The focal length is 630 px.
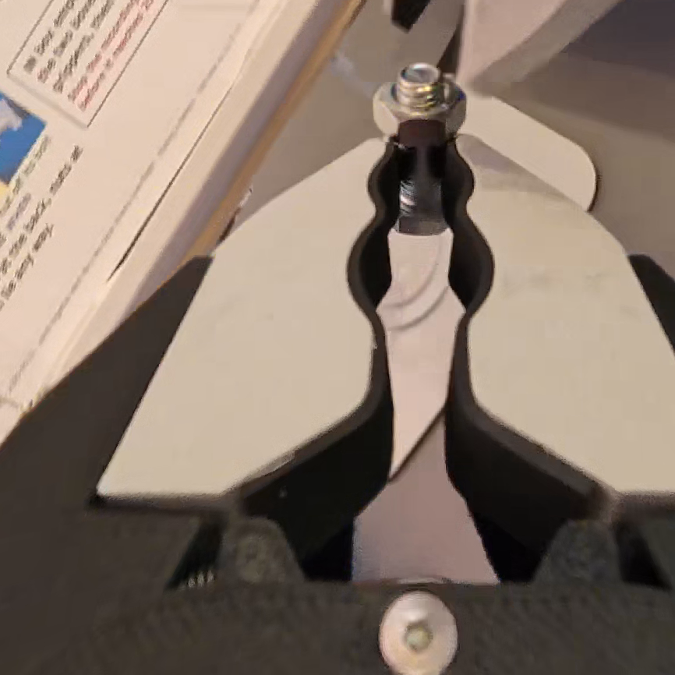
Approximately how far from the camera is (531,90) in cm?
34.1

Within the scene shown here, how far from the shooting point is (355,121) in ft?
1.491

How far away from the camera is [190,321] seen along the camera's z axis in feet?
0.286

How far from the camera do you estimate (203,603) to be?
0.193 ft

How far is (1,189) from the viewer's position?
262 mm

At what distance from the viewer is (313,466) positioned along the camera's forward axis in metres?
0.071

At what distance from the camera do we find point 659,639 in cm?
5.2

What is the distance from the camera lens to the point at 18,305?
0.271m

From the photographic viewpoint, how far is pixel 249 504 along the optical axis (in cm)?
7.0
